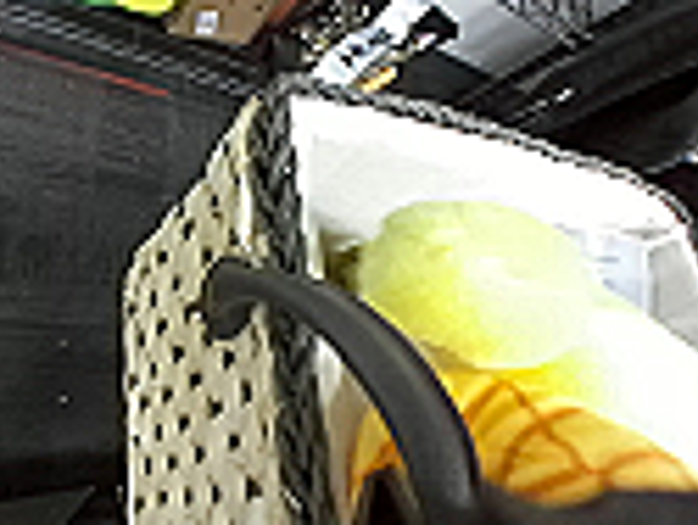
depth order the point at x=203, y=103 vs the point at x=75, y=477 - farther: point at x=203, y=103
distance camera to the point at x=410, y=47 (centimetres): 83.7
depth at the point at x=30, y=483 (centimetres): 70.2
